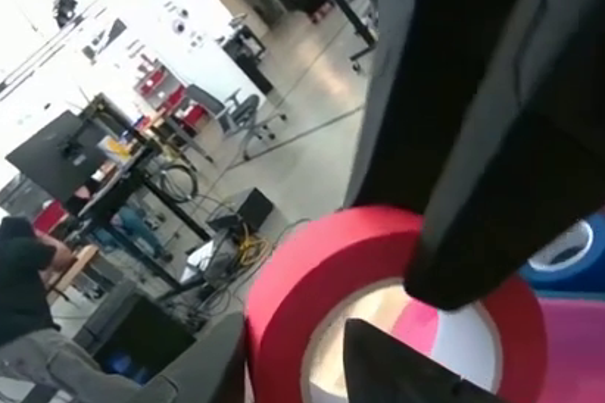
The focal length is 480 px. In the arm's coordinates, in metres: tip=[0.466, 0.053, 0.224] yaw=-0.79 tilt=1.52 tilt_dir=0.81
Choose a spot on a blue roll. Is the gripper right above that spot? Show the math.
Blue roll: pixel (580, 264)
Where the gripper would land: (297, 337)
Error right in the image ≈ 0.114 m
Error up in the image ≈ 0.169 m
Image right, in the arm's axes = (cos(yaw), sin(yaw)) = (cos(-0.79), sin(-0.79)) = (0.704, -0.710)
Image up, in the arm's axes = (-sin(yaw), cos(yaw)) = (0.710, 0.704)
Move = error right * image right + error up * image up = 0.114 * (0.704, -0.710) + 0.169 * (0.710, 0.704) = (0.200, 0.038) m
New position = tip + move = (0.466, 0.053) + (0.200, 0.038) = (0.666, 0.091) m
Distance to move = sqrt(0.200^2 + 0.038^2) = 0.204 m
Lined up (within 0.02 m)? 0.204 >= 0.02, so no
